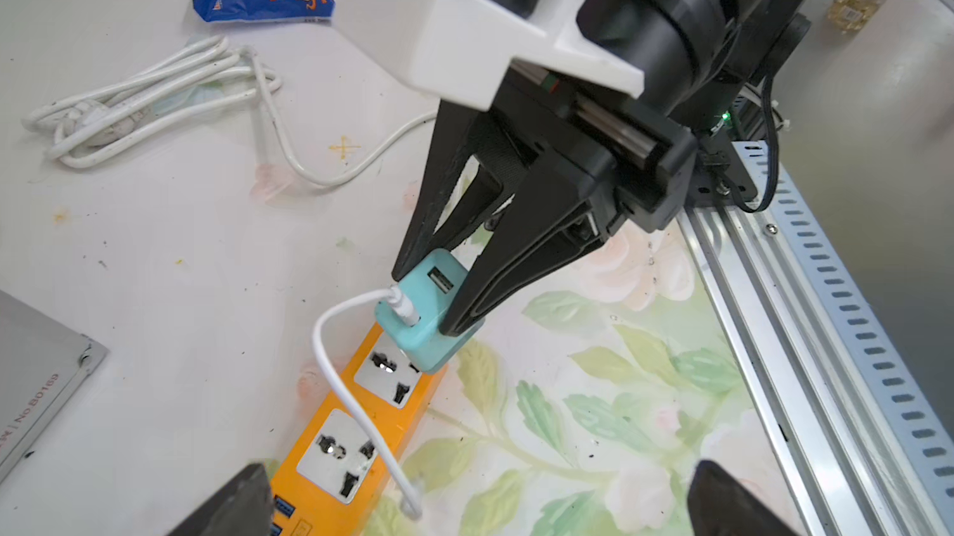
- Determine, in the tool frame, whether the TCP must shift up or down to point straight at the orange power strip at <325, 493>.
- You'd move down.
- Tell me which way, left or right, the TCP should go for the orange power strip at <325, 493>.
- Left!
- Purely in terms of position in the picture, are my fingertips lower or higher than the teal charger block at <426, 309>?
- The fingertips are lower in the picture.
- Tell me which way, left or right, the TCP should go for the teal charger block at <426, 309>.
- Left!
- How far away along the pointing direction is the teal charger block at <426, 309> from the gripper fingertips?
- 7.7 centimeters ahead.
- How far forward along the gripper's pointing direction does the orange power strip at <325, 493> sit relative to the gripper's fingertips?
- About 8.1 centimeters, forward only.
